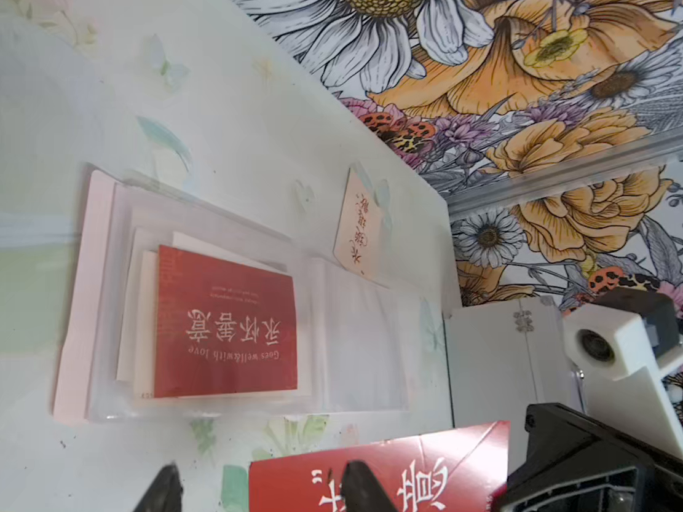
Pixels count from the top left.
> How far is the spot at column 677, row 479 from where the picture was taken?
0.251 m.
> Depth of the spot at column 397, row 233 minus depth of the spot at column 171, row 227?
0.383 m.
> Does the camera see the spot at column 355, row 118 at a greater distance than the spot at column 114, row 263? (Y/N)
Y.
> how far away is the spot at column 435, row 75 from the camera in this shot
0.587 m.
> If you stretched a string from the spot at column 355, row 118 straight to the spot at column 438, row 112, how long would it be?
0.132 m.
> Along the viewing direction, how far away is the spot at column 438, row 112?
0.662 m.
